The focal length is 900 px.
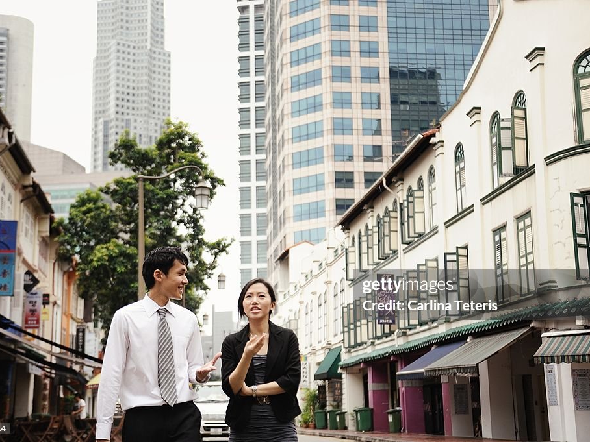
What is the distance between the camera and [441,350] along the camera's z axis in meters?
26.3

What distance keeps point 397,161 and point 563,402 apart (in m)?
14.0

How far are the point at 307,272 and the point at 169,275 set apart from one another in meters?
49.7

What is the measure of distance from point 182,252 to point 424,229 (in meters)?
25.7

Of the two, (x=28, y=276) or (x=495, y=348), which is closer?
(x=495, y=348)

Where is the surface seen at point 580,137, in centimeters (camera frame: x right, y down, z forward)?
(634, -186, 2007)

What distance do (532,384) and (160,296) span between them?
750 inches

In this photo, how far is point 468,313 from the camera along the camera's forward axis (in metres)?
25.7

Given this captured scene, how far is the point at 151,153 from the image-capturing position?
36798mm

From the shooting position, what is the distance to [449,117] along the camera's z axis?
28.0 m

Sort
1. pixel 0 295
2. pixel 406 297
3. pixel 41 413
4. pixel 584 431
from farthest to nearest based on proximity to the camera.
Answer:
1. pixel 41 413
2. pixel 406 297
3. pixel 0 295
4. pixel 584 431

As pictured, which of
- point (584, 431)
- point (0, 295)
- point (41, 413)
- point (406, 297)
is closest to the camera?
point (584, 431)

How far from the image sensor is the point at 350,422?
39.7 metres

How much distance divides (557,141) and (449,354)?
21.5ft

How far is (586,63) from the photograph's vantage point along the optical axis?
20.5 metres

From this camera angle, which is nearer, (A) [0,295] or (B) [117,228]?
(A) [0,295]

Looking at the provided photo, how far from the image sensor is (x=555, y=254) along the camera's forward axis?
20156 millimetres

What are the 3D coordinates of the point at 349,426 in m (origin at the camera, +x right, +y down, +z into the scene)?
(2.40, 9.12, 39.93)

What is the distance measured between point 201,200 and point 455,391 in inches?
406

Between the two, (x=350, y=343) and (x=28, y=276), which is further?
(x=350, y=343)

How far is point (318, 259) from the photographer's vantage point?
55.2 meters

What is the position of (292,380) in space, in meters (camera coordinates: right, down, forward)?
(-0.01, 1.00, 5.62)

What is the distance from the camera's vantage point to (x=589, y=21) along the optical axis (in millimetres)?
20616
